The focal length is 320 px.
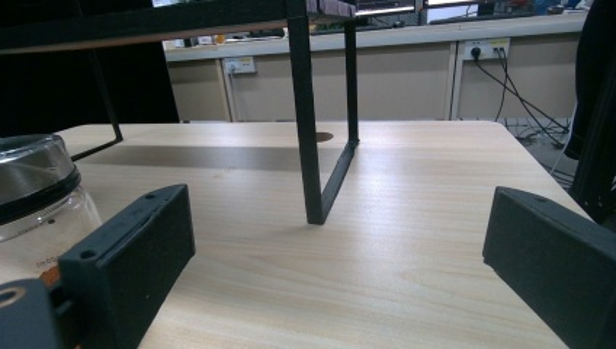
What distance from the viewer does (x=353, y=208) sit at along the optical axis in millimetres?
296

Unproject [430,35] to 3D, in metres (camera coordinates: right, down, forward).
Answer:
(0.515, -0.584, 1.317)

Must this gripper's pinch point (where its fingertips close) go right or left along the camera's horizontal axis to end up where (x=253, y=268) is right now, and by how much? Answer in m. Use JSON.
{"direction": "left", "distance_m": 0.048}

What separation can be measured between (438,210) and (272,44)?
1.426 meters

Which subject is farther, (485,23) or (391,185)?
(485,23)

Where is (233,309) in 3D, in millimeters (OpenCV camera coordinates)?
(-46, 82, 193)

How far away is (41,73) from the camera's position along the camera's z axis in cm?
112.2

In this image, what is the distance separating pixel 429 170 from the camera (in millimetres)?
363

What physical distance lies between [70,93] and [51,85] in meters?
0.062

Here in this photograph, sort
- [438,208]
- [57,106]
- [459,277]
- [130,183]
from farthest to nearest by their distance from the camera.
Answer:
[57,106], [130,183], [438,208], [459,277]

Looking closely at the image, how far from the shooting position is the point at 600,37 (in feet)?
3.211

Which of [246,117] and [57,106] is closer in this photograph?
[57,106]

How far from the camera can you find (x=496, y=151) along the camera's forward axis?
405 mm

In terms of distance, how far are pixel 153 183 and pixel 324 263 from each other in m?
0.278

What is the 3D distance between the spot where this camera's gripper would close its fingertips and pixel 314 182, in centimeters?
14.5

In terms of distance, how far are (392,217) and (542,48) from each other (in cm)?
143.3

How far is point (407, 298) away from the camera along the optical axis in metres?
0.188

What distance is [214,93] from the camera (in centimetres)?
176.8

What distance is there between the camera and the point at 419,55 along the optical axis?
1368mm

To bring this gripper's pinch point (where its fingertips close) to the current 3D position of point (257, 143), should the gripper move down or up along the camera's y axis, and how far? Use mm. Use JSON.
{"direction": "up", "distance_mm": 59}

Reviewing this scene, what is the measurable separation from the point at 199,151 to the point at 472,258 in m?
0.416

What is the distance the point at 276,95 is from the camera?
5.288 ft

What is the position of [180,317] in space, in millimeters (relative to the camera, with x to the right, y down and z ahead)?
(-76, 86, 189)

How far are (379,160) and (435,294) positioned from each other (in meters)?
0.232

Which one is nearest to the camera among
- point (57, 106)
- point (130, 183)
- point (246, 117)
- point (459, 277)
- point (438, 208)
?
point (459, 277)

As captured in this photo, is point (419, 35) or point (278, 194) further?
point (419, 35)

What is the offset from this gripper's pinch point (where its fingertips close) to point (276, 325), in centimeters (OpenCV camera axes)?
(-2.6, 7.8, 6.6)
